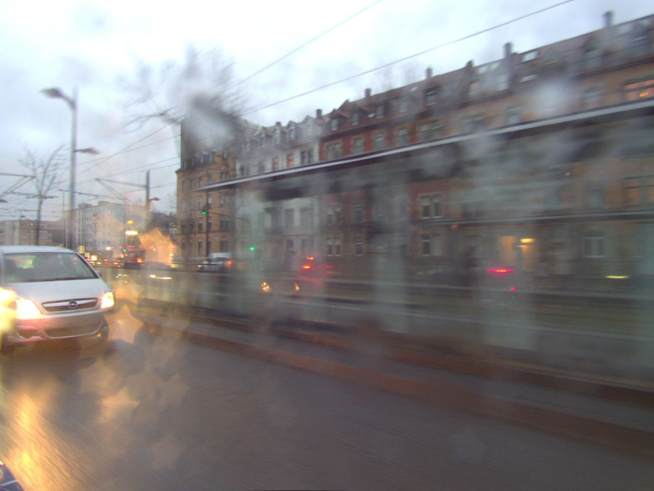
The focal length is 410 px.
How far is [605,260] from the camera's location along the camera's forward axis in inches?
159

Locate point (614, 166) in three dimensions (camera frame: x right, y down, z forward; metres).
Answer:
(2.57, -0.69, 3.84)

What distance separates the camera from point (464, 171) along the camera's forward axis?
6.33m

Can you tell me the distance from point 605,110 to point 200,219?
62174mm

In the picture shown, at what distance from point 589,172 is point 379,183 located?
357 cm

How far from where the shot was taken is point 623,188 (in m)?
3.87

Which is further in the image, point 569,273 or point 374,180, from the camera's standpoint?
point 374,180

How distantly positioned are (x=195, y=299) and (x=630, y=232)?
22.1ft

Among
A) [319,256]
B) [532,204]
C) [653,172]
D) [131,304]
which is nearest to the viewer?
[653,172]

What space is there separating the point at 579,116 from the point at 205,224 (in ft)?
199

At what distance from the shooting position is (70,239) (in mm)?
12556

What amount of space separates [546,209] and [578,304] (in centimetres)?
3314

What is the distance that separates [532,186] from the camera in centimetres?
3405

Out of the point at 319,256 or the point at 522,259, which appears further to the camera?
the point at 522,259

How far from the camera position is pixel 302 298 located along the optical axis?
258 inches

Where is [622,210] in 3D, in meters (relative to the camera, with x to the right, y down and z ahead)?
(2.71, -0.31, 3.95)

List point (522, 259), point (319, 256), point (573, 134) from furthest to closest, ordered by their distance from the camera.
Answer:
1. point (522, 259)
2. point (319, 256)
3. point (573, 134)

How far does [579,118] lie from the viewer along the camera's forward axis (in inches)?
160

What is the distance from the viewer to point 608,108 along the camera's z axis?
12.9ft

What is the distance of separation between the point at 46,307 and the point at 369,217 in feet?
125

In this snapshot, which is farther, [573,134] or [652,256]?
[573,134]

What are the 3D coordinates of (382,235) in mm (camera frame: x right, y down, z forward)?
(5655, -957, 42511)

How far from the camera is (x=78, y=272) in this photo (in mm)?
6729
